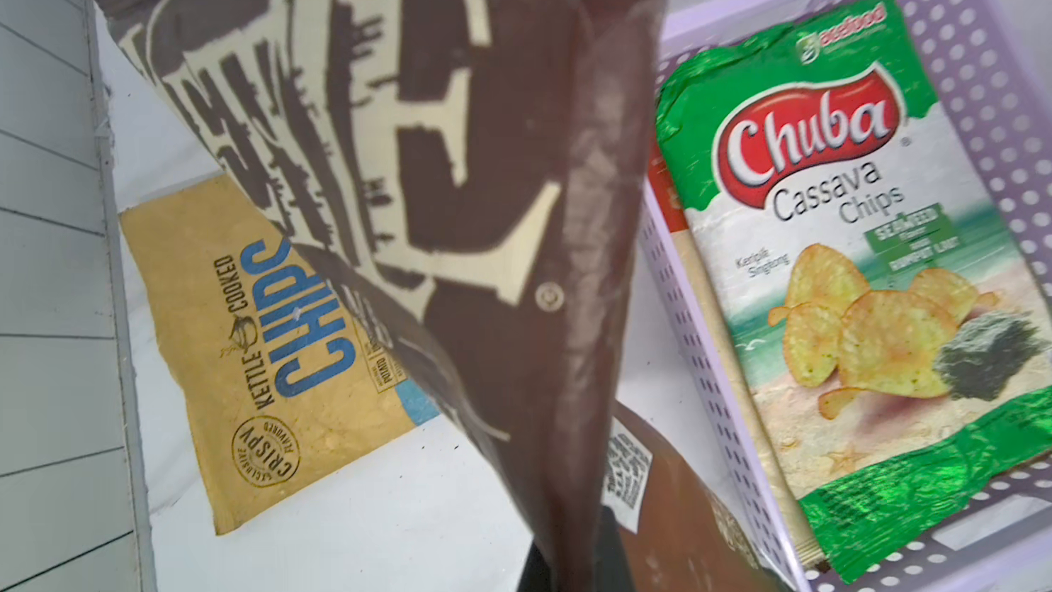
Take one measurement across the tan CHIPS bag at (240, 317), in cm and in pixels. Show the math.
Actual size ~ 21.7 cm
Edges: (171, 195), (328, 473)
Size in the image = sqrt((328 - 171)**2 + (473 - 195)**2) = 319 px
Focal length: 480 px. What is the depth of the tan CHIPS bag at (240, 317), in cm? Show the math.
Distance from the camera = focal length * actual size / size in the image = 480 * 21.7 / 319 = 32.7 cm
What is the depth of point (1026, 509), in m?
0.28
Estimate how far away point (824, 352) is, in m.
0.28
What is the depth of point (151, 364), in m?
0.34
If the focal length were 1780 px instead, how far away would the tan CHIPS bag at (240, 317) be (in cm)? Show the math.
Distance from the camera = focal length * actual size / size in the image = 1780 * 21.7 / 319 = 121.1 cm
